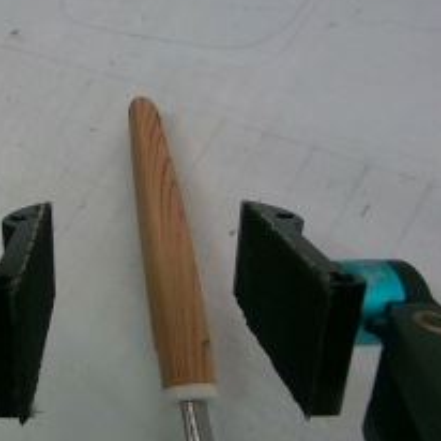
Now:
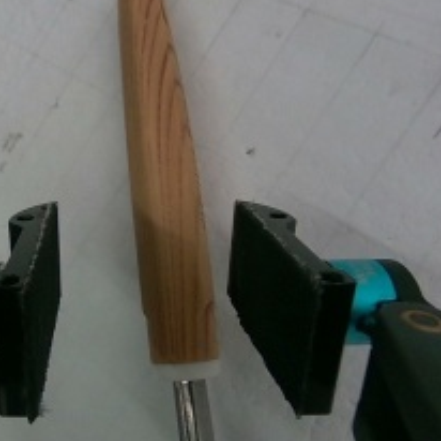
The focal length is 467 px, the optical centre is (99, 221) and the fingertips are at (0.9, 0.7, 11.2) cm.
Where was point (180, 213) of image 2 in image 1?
[180, 273]
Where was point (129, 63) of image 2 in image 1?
[139, 171]
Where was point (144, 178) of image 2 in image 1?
[152, 249]
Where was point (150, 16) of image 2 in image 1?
[153, 138]
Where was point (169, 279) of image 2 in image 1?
[174, 320]
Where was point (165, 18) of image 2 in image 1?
[164, 140]
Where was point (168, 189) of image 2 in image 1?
[170, 255]
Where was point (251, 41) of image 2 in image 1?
[227, 155]
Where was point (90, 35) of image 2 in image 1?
[109, 154]
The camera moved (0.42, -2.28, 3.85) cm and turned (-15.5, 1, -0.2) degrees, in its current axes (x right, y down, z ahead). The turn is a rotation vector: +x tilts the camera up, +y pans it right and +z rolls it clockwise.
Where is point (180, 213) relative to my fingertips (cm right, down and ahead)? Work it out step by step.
In image 1: (180, 273)
Lens distortion: small
With the camera's turn undone = (180, 273) rotated by (15.5, -1, 0.2) degrees = (172, 146)
Parallax in y = 146 - 213 = -67 px
Pixels from centre = 146 - 221 = -75 px
Depth = (focal length * move down - pixels from centre * move ahead) / parallax = (467 * (-2.28) - (-75) * 3.85) / (-67) = (-1064.76 - (-288.75)) / (-67) = -776.01 / (-67) = 11.6 cm
Right of the camera = (x - centre x) * depth / focal length = (180 - 99) * 11.6 / 467 = 2.0 cm
Down from the camera = (y - centre y) * depth / focal length = (213 - 221) * 11.6 / 467 = -0.2 cm
Offset = (right, down, depth) - fingertips = (2.0, -0.2, 11.6) - (0.9, 0.7, 11.2) = (1.1, -0.9, 0.4) cm
Between the fingers? maybe
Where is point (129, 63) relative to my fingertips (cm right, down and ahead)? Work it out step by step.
In image 1: (139, 171)
Lens distortion: small
With the camera's turn undone = (139, 171) rotated by (15.5, -1, 0.2) degrees = (134, 36)
Parallax in y = 36 - 63 = -27 px
Pixels from centre = 36 - 221 = -185 px
Depth = (focal length * move down - pixels from centre * move ahead) / parallax = (467 * (-2.28) - (-185) * 3.85) / (-27) = (-1064.76 - (-712.25)) / (-27) = -352.51 / (-27) = 13.1 cm
Right of the camera = (x - centre x) * depth / focal length = (129 - 99) * 13.1 / 467 = 0.8 cm
Down from the camera = (y - centre y) * depth / focal length = (63 - 221) * 13.1 / 467 = -4.4 cm
Offset = (right, down, depth) - fingertips = (0.8, -4.4, 13.1) - (0.9, 0.7, 11.2) = (-0.1, -5.1, 1.9) cm
Between the fingers? no
